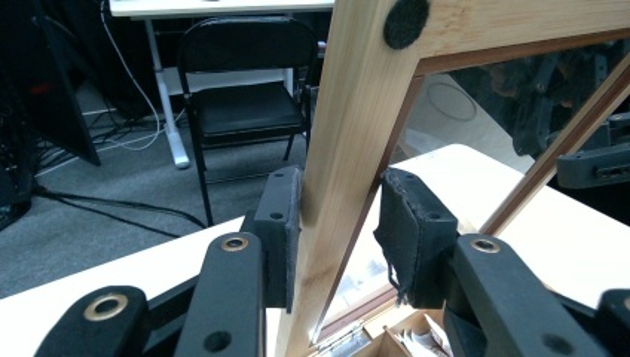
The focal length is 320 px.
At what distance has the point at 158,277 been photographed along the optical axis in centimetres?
35.1

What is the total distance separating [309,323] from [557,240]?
0.416 m

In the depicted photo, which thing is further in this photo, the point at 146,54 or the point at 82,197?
the point at 146,54

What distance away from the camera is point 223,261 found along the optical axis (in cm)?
6.4

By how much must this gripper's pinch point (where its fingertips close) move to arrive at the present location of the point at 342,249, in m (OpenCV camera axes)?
(0.001, 0.020, 0.011)

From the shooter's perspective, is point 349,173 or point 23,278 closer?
point 349,173

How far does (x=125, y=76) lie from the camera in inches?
69.39

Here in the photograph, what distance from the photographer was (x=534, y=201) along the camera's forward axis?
0.495 metres

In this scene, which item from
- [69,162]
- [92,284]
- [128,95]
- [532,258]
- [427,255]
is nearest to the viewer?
[427,255]

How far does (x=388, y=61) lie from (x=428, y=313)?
24.6 cm

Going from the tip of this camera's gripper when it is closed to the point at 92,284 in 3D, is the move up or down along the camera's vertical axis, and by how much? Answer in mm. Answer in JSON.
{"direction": "down", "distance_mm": 105}

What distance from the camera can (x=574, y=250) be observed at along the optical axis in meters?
0.412

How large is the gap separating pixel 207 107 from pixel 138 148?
2.527ft

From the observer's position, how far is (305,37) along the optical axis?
1.041 meters

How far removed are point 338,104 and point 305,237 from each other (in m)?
0.052

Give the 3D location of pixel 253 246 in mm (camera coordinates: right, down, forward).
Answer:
(-13, 14, 69)

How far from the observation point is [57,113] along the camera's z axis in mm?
1337

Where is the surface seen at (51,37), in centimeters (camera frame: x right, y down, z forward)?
(-89.0, -47.5, 108.1)

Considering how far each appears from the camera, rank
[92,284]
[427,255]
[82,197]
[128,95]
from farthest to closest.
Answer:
[128,95]
[82,197]
[92,284]
[427,255]

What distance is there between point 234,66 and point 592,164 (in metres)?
1.000

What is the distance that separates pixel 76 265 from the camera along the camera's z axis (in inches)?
43.50

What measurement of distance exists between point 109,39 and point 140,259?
66.78 inches

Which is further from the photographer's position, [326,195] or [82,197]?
[82,197]

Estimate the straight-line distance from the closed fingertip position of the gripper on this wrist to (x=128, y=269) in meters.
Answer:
0.339

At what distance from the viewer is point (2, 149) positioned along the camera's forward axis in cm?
137.8

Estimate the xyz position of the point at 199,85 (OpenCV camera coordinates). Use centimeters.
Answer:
(-51.4, -41.6, 143.8)

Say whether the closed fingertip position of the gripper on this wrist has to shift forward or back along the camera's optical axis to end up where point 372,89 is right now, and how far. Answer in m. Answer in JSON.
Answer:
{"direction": "back", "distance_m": 0.041}
